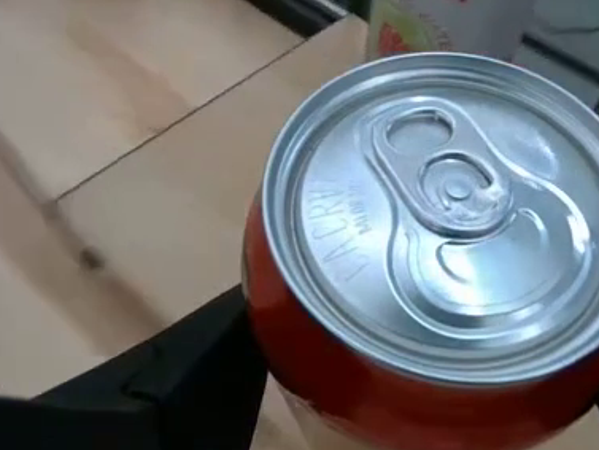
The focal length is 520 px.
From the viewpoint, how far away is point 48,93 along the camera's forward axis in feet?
1.072

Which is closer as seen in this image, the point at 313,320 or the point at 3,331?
the point at 313,320

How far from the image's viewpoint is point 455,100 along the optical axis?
0.248ft

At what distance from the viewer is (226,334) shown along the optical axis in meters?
0.081

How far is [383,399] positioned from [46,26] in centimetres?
37.2

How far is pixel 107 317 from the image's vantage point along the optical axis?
0.254 meters

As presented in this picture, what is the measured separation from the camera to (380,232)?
0.066m

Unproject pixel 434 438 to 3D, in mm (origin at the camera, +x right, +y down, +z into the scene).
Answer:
(17, 27, 64)

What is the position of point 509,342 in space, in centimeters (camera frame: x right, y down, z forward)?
(2.5, 1.4, 5.9)

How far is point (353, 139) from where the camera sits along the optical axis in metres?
0.070

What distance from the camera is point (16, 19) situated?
0.359 meters

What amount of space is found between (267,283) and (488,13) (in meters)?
0.150

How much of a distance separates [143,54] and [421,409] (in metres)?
0.334

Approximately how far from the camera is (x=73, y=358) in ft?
0.802

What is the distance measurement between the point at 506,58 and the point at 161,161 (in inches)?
6.18

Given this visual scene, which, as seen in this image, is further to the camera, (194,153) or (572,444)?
(194,153)

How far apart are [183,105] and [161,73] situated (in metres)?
0.031

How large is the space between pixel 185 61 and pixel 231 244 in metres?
0.172

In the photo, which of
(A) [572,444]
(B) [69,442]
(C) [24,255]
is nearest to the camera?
(B) [69,442]

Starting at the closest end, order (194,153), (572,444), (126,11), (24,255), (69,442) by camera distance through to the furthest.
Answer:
(69,442), (572,444), (194,153), (24,255), (126,11)

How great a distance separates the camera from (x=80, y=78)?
33.4 centimetres

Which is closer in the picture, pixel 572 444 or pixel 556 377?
pixel 556 377

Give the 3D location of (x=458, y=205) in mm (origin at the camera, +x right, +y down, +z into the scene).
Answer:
(21, -2, 65)
